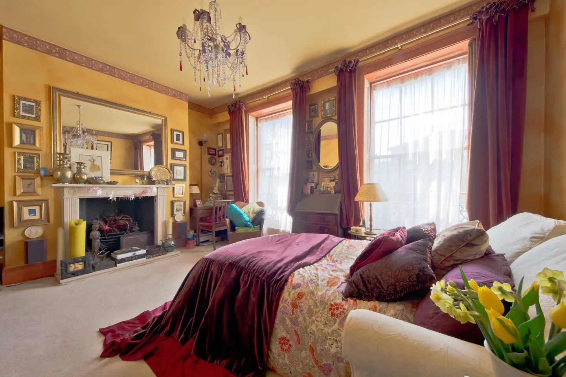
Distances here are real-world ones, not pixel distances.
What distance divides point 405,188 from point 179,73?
399cm

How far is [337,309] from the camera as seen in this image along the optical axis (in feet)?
3.64

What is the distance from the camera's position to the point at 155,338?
1643 mm

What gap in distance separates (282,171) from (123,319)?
313cm

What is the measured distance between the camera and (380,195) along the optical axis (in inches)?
102

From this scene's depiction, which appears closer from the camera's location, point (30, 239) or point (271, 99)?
point (30, 239)

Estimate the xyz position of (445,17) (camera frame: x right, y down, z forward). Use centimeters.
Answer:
(186, -195, 254)

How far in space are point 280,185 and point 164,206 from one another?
222cm

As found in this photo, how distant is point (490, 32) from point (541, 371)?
3.06 meters

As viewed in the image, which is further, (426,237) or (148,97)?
(148,97)

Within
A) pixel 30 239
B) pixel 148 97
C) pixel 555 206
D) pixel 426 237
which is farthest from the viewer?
pixel 148 97

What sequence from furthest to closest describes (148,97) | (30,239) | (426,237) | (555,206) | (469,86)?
(148,97)
(30,239)
(469,86)
(555,206)
(426,237)

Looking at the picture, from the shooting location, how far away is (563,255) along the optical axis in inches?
31.8

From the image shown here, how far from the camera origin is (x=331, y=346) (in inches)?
43.1

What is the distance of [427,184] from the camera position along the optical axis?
9.02 feet

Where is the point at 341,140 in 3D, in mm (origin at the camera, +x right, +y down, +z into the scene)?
(868, -716, 3311)

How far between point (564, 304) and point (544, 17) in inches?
128

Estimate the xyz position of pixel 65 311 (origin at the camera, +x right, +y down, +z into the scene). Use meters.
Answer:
(-2.03, 1.15, 2.08)

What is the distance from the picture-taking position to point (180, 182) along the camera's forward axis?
4516mm

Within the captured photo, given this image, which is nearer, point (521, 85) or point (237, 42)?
point (521, 85)

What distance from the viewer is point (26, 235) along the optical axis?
280 cm

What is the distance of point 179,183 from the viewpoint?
450 cm

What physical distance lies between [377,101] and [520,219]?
7.59 feet
